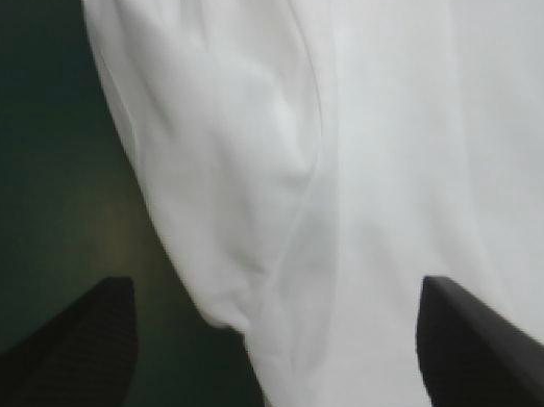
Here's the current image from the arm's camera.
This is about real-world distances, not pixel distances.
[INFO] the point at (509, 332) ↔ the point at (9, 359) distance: 83 mm
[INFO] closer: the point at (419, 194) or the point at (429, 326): the point at (429, 326)
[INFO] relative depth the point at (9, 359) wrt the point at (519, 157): -139 mm
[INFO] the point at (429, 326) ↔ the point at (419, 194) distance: 125 mm
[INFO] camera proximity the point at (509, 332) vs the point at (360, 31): the point at (509, 332)
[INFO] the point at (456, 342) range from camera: 99 mm
